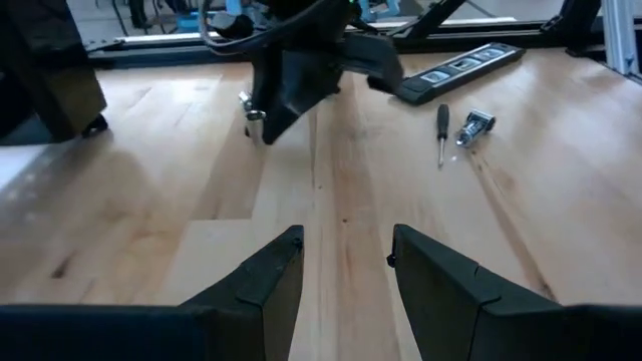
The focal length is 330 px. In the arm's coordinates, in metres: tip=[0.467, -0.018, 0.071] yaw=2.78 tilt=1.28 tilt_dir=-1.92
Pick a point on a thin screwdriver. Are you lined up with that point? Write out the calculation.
Thin screwdriver: at (441, 128)
Spot straight below the gripper: (354, 351)
Gap right in the image: about 0.096 m
Gap up in the image: about 0.191 m
Image right, in the arm's axes = (cos(yaw), sin(yaw)) = (cos(2.78), sin(2.78)) = (-0.935, 0.354)
Image up, in the arm's axes = (-sin(yaw), cos(yaw)) = (-0.354, -0.935)
Move = gap right * image right + gap up * image up = 0.096 * (-0.935, 0.354) + 0.191 * (-0.354, -0.935) = (-0.157, -0.145) m
Target = tip + move = (0.467, -0.018) + (-0.157, -0.145) = (0.310, -0.163) m
Distance to move = sqrt((-0.157)^2 + (-0.145)^2) = 0.214 m
Lined up (within 0.02 m)? 0.214 >= 0.02, so no
